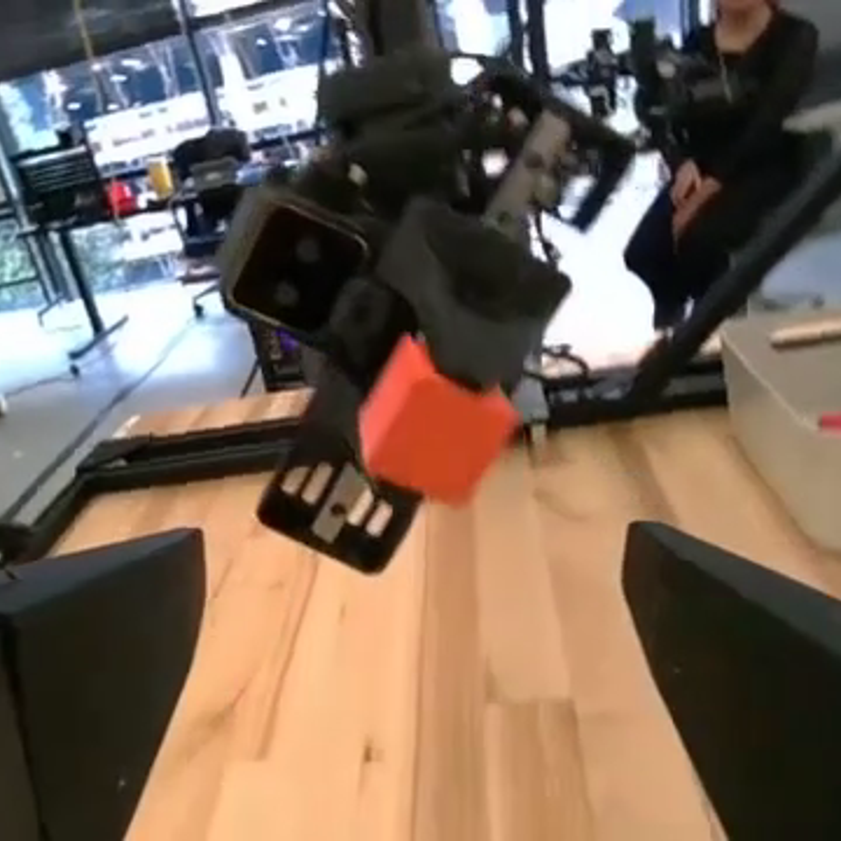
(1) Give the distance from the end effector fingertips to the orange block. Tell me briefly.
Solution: Looks like 103 mm.
